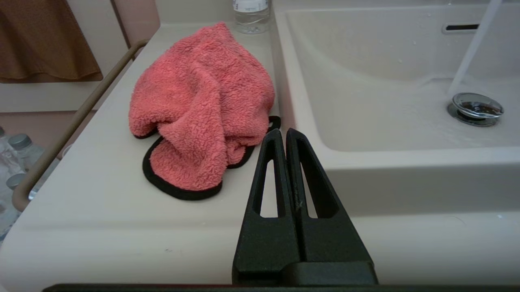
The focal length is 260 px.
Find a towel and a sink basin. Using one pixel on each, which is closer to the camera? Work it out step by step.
Towel: pixel (203, 95), depth ≈ 21.1 cm
Sink basin: pixel (369, 54), depth ≈ 45.3 cm
Compare the depths: 21.1 < 45.3
Closer to the camera: towel
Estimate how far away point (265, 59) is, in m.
0.423
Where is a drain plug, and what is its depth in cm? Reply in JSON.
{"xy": [473, 108], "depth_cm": 39.6}
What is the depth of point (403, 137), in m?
0.363
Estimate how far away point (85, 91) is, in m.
0.664
